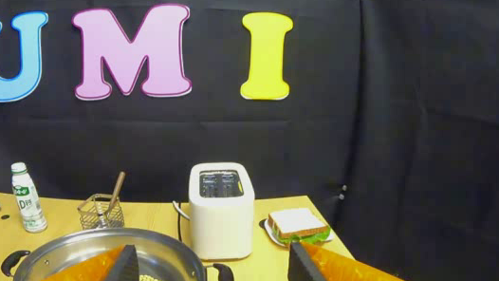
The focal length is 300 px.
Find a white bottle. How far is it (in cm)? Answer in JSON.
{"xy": [24, 186], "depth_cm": 62.1}
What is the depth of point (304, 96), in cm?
100.5
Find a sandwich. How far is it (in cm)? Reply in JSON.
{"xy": [298, 227], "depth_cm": 59.4}
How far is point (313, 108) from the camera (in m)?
1.02
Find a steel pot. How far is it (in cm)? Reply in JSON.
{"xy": [167, 260], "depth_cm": 44.8}
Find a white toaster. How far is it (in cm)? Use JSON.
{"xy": [218, 189], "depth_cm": 61.3}
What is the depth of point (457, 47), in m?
0.64
